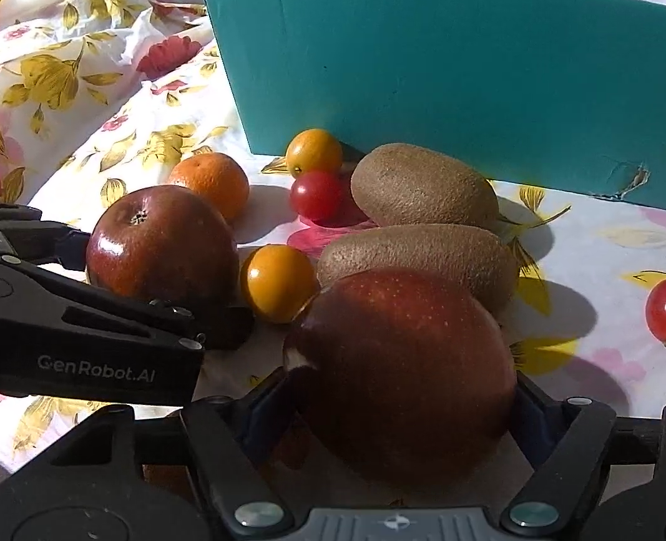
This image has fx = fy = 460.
Operator: Do you think point (341, 331) or point (623, 108) is closer to the camera? Answer in a sentence.
Robot: Depth-wise, of point (341, 331) and point (623, 108), the nearer is point (341, 331).
Operator: Which object has the greater depth, point (646, 411) or point (246, 26)? Answer in a sentence.
Robot: Of point (646, 411) and point (246, 26), the camera is farther from point (246, 26).
Operator: Tell me the distance from the viewpoint to point (324, 116). Answer in a sentence.
Robot: The estimated depth of point (324, 116) from the camera is 25 centimeters.
Operator: Estimate the distance that separates point (341, 331) and point (324, 116). Answer in a sentence.
Robot: Taking depth into account, point (341, 331) and point (324, 116) are 17 centimeters apart.
Operator: Guess how far point (235, 364) is from the lens. Answer in a sentence.
Robot: Looking through the camera, point (235, 364) is about 19 centimeters away.
Operator: What's the camera depth reading for point (369, 189)? Answer in a sentence.
Robot: From the viewpoint of this photo, point (369, 189) is 20 centimeters away.
Operator: need distance point (646, 411) to point (623, 108)
Answer in a sentence.
Robot: The direct distance between point (646, 411) and point (623, 108) works out to 13 centimeters.
Operator: In three-dimensional space, how far apart are point (235, 364) and point (246, 26)? Answer in a sentence.
Robot: The straight-line distance between point (235, 364) and point (246, 26) is 17 centimeters.
